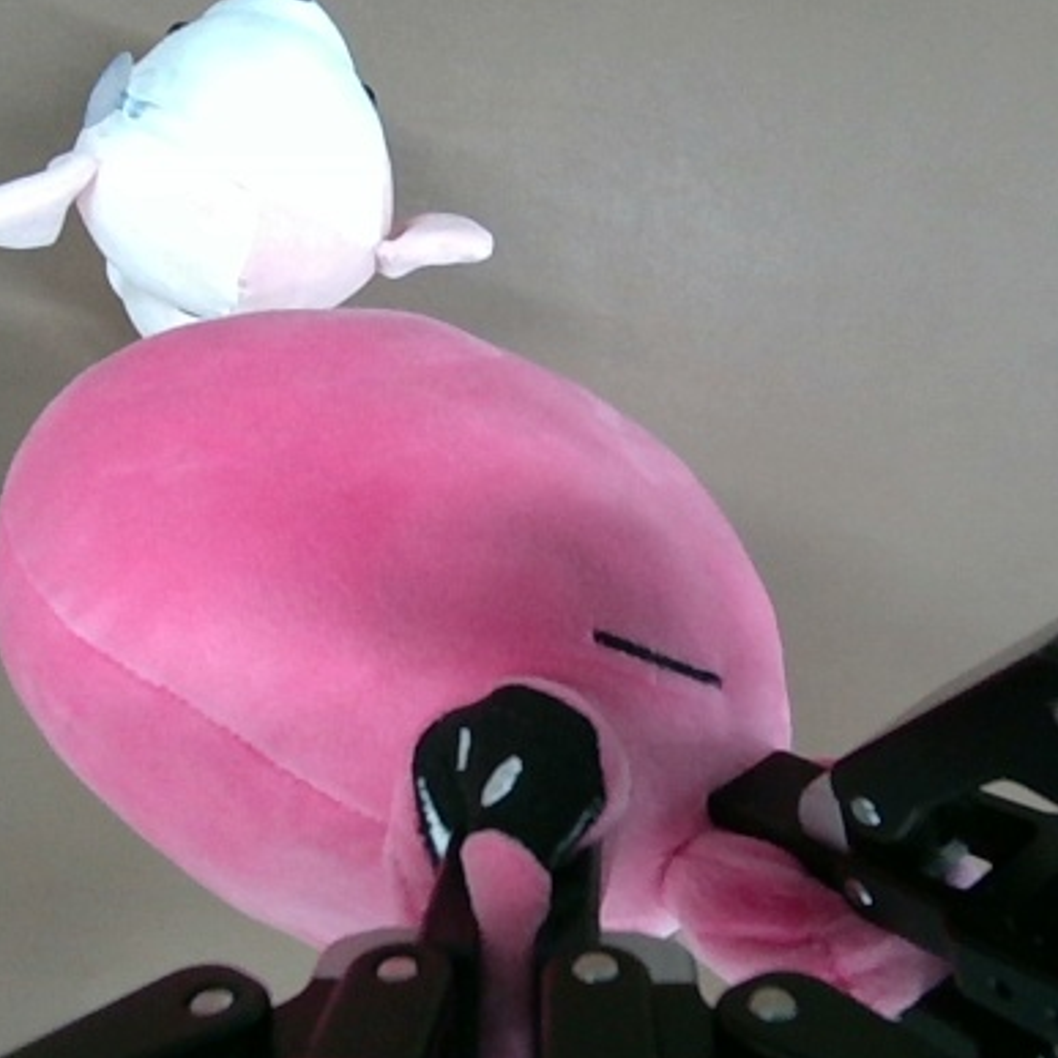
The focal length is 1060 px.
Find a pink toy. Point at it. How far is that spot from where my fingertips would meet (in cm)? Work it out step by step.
Where the fingertips would meet: pixel (521, 929), depth ≈ 16.4 cm
Pink toy: pixel (351, 597), depth ≈ 17.4 cm
Forward = object depth − fingertip depth = 17.4 − 16.4 = 1.0 cm
Right of the fingertips ≈ -2.8 cm
Down from the fingertips ≈ -5.1 cm
Straight-line distance = √(forward² + right² + down²) = √(1.0² + (-2.8)² + (-5.1)²) = 5.9 cm
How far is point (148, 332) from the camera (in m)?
0.447
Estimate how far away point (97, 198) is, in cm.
33.3
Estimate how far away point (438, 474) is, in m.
0.185
